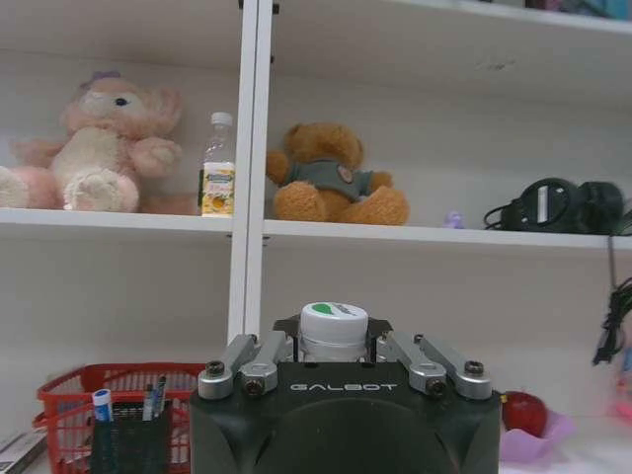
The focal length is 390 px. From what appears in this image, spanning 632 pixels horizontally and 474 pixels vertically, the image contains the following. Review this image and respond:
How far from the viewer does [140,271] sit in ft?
2.268

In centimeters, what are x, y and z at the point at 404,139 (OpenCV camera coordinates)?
(19.0, -20.4, 78.7)

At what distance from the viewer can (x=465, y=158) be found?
80.5 cm

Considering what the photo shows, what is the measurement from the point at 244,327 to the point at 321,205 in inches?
7.50

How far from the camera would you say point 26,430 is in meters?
0.641

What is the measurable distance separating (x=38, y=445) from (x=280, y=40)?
0.732m

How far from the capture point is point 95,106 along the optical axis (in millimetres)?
591

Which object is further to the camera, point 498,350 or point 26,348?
point 498,350

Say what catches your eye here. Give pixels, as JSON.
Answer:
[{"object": "small white-capped bottle", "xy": [334, 329]}]

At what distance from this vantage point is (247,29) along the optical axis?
0.516m

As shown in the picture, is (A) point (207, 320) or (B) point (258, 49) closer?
(B) point (258, 49)

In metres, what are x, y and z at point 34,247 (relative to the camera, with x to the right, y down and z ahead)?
(-0.484, 0.013, 0.668)

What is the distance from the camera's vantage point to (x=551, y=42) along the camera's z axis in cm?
63.3

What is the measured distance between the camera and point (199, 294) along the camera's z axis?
27.70 inches

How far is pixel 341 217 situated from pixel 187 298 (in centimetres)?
31.9

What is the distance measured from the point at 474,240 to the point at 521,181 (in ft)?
1.262

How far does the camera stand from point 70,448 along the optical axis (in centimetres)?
49.7

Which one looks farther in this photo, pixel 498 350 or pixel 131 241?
pixel 498 350
